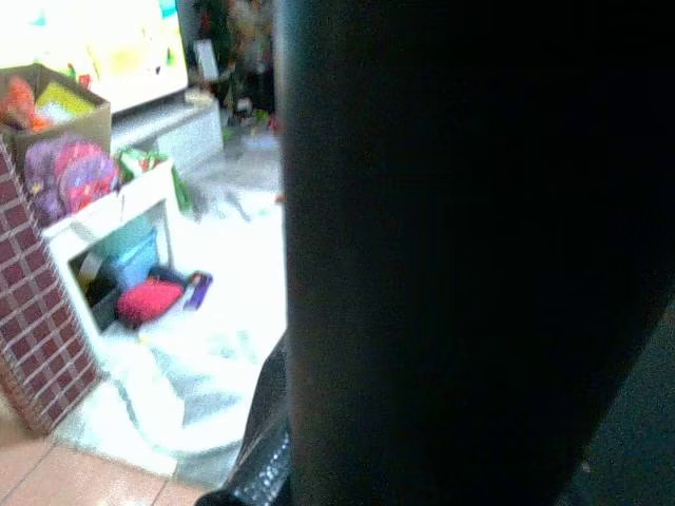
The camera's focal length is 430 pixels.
<question>Work out how far the dark broom handle at 454,254 is from the camera's viewpoint.</question>
<answer>Roughly 5.2 cm.</answer>
<question>Work out how far the spot at pixel 20,117 is from the camera's viewpoint.</question>
<answer>Roughly 100.3 cm.</answer>
<question>Work out how far the spot at pixel 448,226 is from the camera's viewpoint.</question>
<answer>Roughly 5.0 cm.</answer>
<question>Work out how far the spot at pixel 52,342 is from the camera's viewpoint.</question>
<answer>Roughly 91.3 cm.</answer>
<question>Work out how far the spot at pixel 71,448 is from the camera's viewpoint.</question>
<answer>Roughly 91.7 cm.</answer>
